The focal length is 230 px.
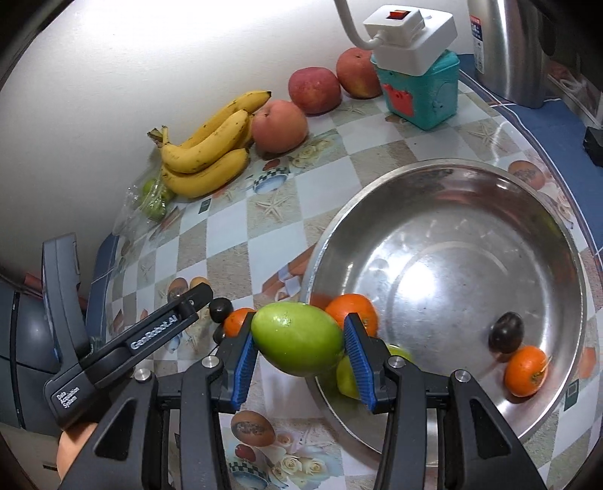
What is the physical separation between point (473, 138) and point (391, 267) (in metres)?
0.180

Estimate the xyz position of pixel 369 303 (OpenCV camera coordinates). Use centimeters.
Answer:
(4.8, 3.0, 15.2)

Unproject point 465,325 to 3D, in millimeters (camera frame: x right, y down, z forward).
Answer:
(124, 49, 136)

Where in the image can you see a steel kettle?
(505, 45)

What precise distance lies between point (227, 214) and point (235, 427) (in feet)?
0.818

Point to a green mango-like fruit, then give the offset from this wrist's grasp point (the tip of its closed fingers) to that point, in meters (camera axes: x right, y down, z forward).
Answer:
(297, 339), offset (-0.002, -0.001, -0.032)

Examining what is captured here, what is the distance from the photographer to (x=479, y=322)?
0.131 meters

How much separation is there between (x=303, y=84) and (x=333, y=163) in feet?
0.426

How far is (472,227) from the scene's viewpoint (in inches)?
6.03

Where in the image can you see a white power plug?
(410, 34)

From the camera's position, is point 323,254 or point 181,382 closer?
point 181,382

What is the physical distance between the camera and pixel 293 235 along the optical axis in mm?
229

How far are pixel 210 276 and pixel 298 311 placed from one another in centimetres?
19.1

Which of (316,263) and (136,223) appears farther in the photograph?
(136,223)

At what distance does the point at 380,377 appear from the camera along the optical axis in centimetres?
6.9

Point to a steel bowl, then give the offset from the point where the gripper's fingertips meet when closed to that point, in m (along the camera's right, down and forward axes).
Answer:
(470,181), offset (0.140, -0.101, 0.015)

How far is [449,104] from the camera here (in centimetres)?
17.3

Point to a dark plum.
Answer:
[506,332]

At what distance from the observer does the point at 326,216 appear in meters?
0.220

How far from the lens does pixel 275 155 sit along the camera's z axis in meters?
0.290

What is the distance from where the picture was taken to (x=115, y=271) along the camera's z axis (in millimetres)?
426

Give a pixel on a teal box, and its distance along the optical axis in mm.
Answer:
[426, 90], 152 mm

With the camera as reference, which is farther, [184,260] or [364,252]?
[184,260]
